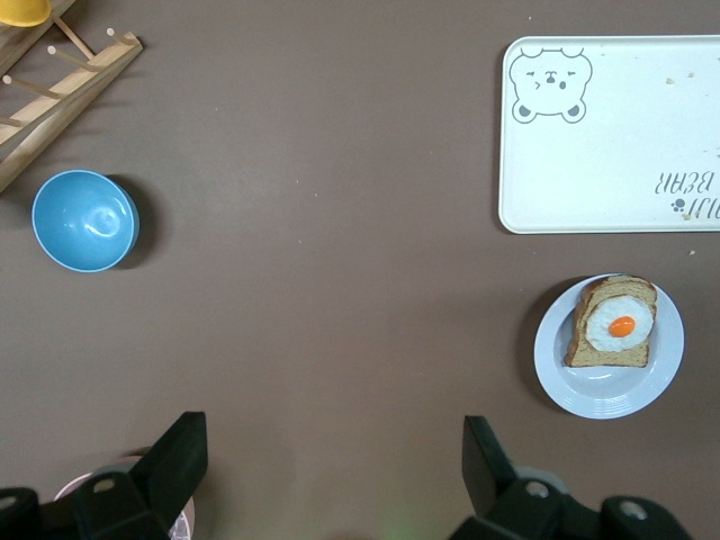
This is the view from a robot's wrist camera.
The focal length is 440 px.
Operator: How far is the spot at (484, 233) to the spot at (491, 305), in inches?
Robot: Roughly 4.3 in.
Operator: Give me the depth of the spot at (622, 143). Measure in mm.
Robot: Around 618 mm.
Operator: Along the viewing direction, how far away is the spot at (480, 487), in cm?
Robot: Roughly 12.7 cm.
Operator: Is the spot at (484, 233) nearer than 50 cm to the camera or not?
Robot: nope
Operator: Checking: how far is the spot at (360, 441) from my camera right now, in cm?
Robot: Its depth is about 68.1 cm.
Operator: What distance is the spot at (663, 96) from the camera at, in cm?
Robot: Maybe 60.9 cm.
